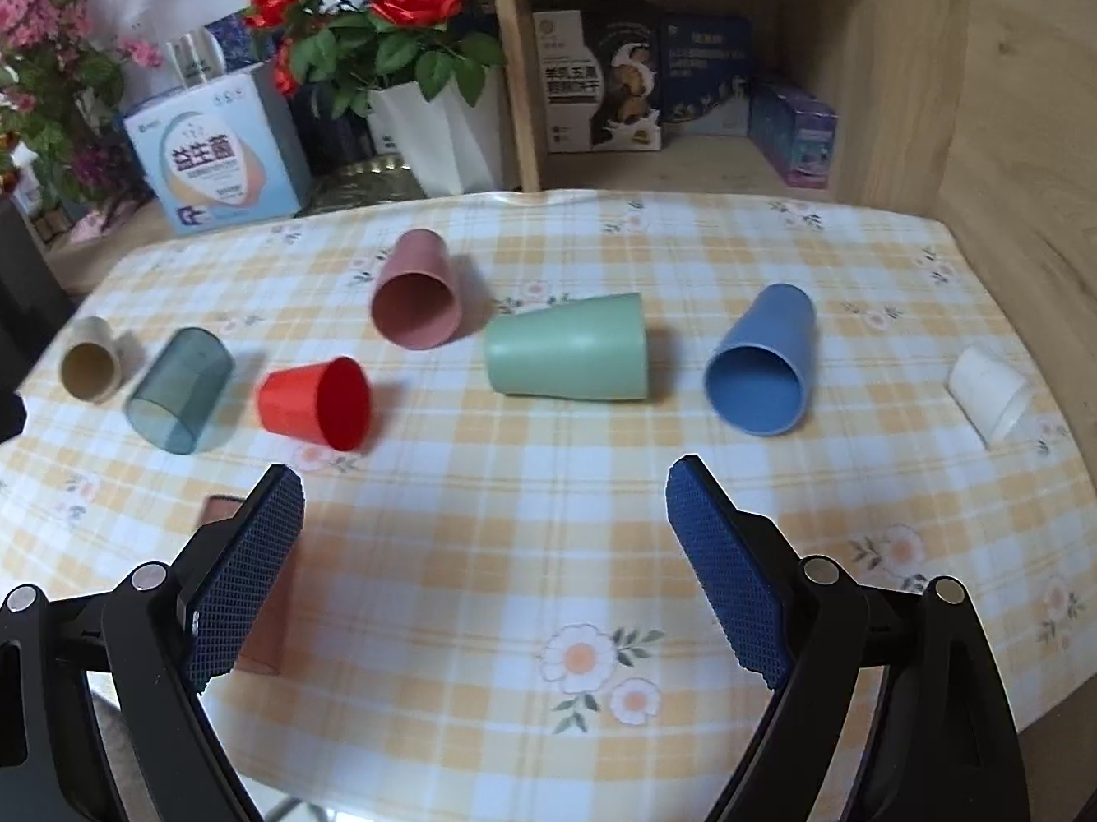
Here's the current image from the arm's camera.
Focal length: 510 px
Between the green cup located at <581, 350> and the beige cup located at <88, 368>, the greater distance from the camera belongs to the beige cup.
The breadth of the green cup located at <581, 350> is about 62 mm.
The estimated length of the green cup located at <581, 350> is 104 mm.
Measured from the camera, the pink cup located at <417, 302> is 431 mm away.
